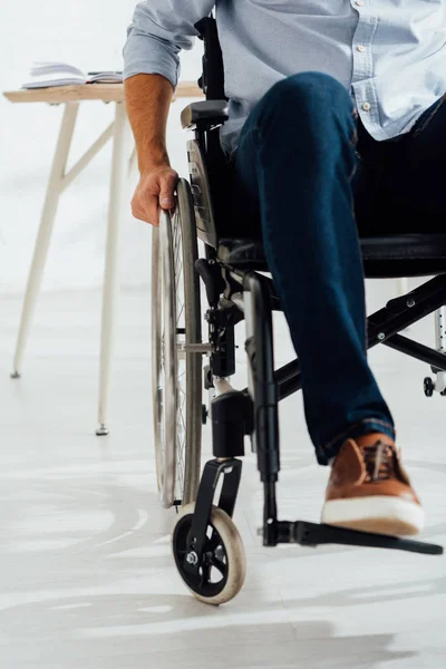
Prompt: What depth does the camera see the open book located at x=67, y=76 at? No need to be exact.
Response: about 361 cm

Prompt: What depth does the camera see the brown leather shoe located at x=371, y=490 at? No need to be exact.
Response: about 200 cm

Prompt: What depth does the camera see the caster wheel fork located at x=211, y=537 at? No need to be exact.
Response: about 235 cm

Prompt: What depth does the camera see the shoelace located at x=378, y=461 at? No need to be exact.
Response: about 201 cm

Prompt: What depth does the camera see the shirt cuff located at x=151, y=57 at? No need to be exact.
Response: about 270 cm

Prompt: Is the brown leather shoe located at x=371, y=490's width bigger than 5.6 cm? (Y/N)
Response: Y

